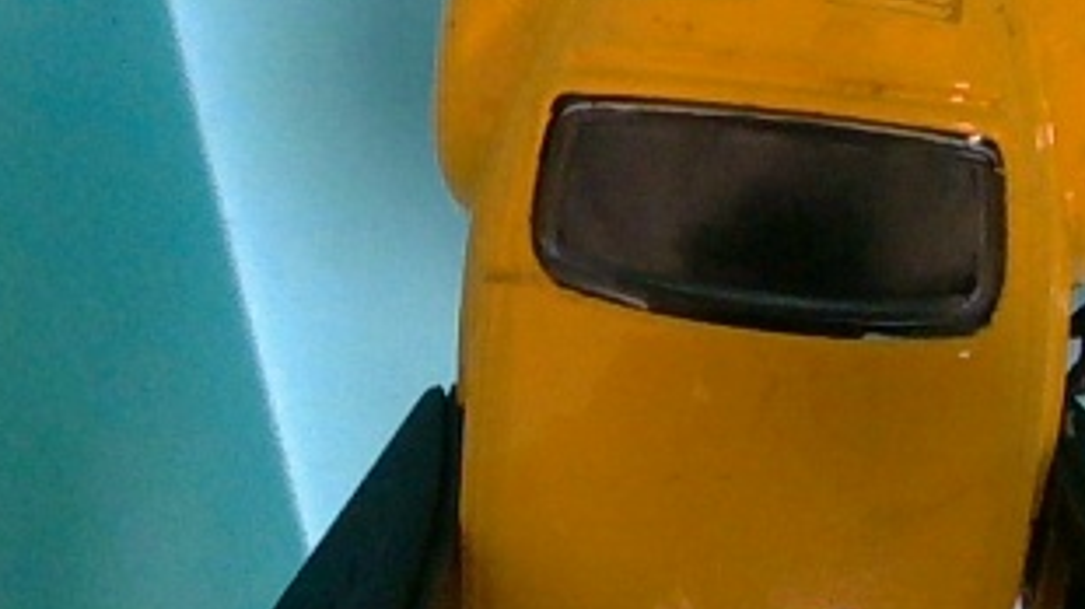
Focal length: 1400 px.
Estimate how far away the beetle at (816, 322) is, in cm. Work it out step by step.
Physical size ≈ 3.5 cm
Endpoints: (466, 264), (1067, 364)
Size in pixels = √((1067 - 466)² + (364 - 264)²) = 609 px
Depth = focal length · physical size / size in pixels = 1400 · 3.5 / 609 = 8.0 cm
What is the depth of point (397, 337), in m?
0.15
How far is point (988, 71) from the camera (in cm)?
8.0
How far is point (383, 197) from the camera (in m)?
0.15
